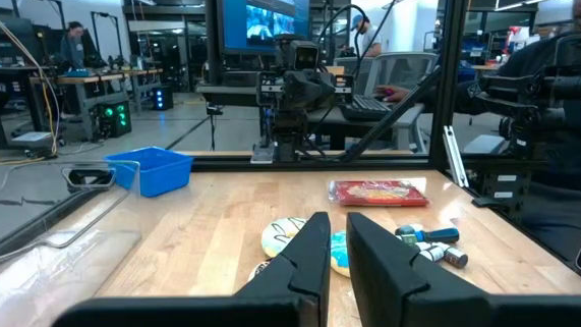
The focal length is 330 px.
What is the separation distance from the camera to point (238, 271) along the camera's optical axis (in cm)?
40.1

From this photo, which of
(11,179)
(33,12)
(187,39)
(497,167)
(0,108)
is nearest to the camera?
(497,167)

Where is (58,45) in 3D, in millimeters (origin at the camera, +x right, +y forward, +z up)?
(-2755, 4020, 1404)

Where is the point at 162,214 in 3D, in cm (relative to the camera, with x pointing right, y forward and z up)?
(-21.1, 55.2, -8.4)

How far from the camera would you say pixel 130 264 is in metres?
0.418

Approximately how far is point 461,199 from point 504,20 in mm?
5052

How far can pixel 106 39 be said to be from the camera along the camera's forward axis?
484.9 cm

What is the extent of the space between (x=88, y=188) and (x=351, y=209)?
484mm

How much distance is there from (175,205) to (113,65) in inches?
194.48

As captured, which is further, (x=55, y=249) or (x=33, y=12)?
(x=33, y=12)

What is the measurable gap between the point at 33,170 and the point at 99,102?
128.7 cm

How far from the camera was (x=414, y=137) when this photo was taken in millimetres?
989

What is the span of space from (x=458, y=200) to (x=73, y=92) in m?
4.756

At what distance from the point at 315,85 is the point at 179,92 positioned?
207.53 inches

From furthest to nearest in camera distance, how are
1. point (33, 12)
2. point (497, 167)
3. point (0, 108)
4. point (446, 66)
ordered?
point (33, 12), point (0, 108), point (497, 167), point (446, 66)

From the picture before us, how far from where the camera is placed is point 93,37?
4.737m

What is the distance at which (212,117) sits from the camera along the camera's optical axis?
53.09 inches

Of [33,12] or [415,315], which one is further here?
[33,12]

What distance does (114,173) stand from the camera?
2.144 ft

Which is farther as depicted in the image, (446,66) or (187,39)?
(187,39)

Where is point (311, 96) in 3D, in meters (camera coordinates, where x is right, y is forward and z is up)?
(0.036, 0.542, 0.110)

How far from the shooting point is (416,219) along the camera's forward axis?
52.3 centimetres

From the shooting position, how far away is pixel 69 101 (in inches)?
163.85
